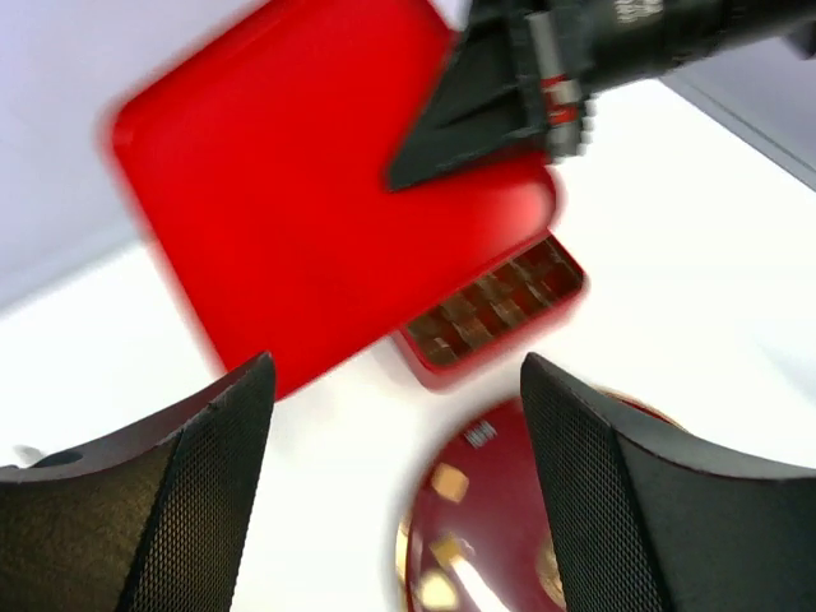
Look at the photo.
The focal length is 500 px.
fingertips to the red lid at [256, 152] along approach axis (centimeters) ... 15.8
gripper advance needed to reach the red plate at [474, 545] (centimeters) ... 3.3
end effector lateral offset to the red plate at [474, 545] (centimeters; count right as positive) ... +5.9
